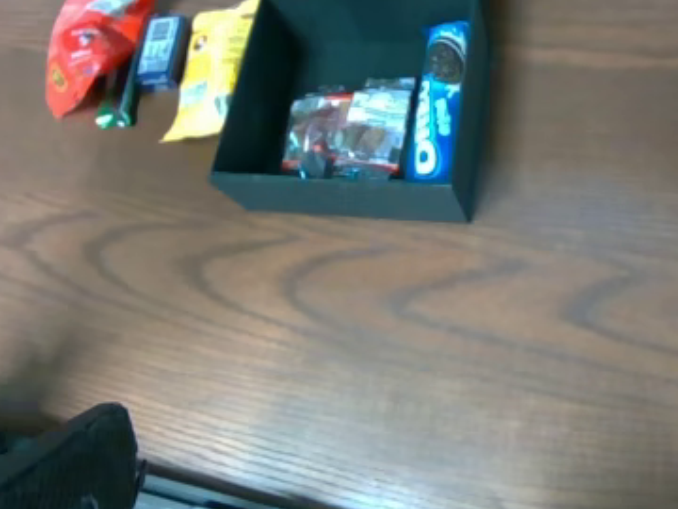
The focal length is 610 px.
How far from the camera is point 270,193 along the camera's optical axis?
1.720ft

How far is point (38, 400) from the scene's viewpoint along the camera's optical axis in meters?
0.582

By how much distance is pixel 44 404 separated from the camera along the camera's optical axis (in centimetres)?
57.8

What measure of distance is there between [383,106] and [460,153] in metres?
0.095

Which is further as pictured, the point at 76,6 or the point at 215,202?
the point at 76,6

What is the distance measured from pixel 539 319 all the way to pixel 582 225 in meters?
0.083

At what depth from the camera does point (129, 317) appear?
57.6cm

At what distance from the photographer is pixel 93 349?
57.8 cm

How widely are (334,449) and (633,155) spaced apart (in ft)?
1.077

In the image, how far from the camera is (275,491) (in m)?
0.481

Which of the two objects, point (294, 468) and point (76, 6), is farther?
point (76, 6)

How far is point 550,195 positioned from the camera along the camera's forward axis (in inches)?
18.65

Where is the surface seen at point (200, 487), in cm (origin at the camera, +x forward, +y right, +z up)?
(50.2, -10.5, -18.0)

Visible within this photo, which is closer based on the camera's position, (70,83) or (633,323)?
(633,323)

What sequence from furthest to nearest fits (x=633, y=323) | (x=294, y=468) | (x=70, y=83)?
(x=70, y=83) → (x=294, y=468) → (x=633, y=323)

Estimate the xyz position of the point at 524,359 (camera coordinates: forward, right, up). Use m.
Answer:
(0.444, 0.138, -0.078)

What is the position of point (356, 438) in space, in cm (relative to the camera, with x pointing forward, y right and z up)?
(47.1, 1.5, -13.8)

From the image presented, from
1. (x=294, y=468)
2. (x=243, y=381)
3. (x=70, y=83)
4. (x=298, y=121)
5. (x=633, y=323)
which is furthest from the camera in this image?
(x=70, y=83)

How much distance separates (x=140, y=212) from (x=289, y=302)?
7.36 inches

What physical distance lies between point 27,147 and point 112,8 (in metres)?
0.175

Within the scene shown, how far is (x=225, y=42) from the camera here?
59.4cm

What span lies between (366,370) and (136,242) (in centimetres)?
25.9

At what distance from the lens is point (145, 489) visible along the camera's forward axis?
19.72 inches
